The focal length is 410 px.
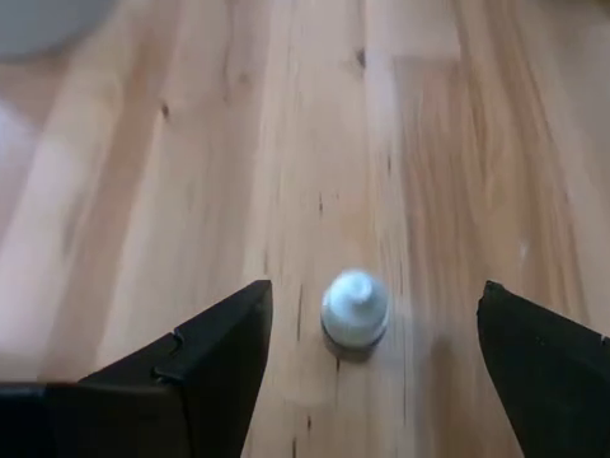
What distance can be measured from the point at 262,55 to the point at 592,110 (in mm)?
146

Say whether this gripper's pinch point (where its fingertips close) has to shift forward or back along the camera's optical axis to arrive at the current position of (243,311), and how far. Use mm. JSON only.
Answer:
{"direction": "back", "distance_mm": 22}

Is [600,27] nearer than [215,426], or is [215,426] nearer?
[215,426]

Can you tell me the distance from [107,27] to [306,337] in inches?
6.72

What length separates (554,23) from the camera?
0.19 m

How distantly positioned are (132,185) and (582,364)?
0.15 m

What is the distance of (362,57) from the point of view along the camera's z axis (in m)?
0.18

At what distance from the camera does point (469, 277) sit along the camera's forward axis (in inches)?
5.38

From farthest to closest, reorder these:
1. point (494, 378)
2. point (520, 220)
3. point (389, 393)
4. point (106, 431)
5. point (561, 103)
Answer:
point (561, 103)
point (520, 220)
point (389, 393)
point (494, 378)
point (106, 431)

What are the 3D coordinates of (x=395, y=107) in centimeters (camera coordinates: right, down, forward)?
(3.8, -5.1, 17.0)

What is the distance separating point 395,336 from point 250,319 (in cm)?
6.1

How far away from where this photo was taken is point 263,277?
142mm

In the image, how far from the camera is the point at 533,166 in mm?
154

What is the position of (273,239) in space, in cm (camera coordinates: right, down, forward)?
(-1.1, 0.4, 14.8)

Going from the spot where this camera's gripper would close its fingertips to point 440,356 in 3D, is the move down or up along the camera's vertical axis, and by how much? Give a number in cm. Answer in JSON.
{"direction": "down", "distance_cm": 2.0}

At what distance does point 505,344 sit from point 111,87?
7.08 inches

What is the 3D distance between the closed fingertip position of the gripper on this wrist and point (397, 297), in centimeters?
3.0

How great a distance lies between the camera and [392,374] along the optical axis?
0.412 feet

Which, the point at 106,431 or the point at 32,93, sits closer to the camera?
the point at 106,431

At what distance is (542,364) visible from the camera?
72 mm

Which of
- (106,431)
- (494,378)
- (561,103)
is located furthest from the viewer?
(561,103)

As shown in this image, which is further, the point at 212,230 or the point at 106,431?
the point at 212,230

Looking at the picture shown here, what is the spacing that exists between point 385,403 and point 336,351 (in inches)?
0.85

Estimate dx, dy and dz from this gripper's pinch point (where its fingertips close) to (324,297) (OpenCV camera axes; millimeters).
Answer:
(-14, 2, 29)

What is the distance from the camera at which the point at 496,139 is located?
6.31 inches

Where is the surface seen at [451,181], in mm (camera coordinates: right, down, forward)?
(57, -18, 153)

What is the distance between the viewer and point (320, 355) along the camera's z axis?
0.425 feet
